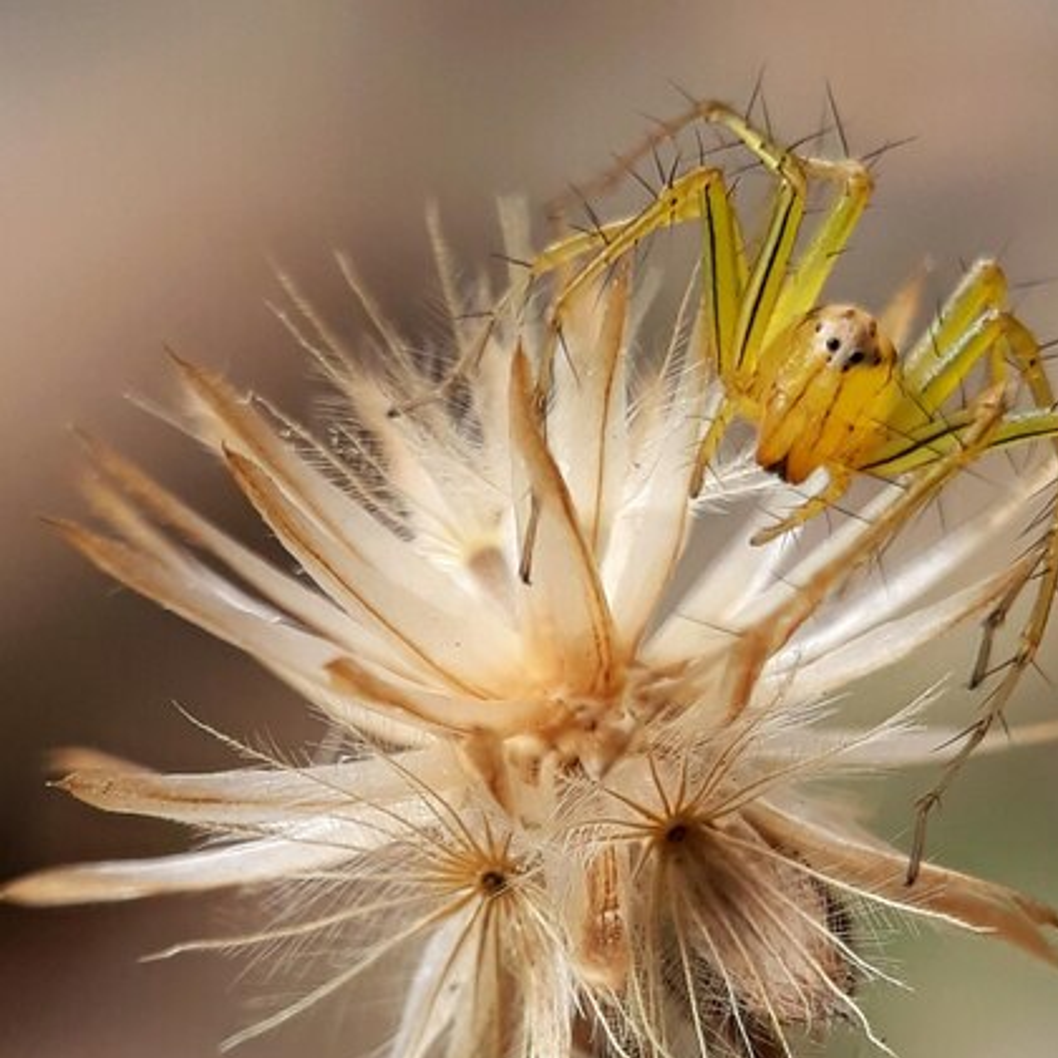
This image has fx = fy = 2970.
How far from the camera would you say the spider at <852, 374> is?
(A) 7.9 centimetres
(B) 5.0 centimetres

(B)

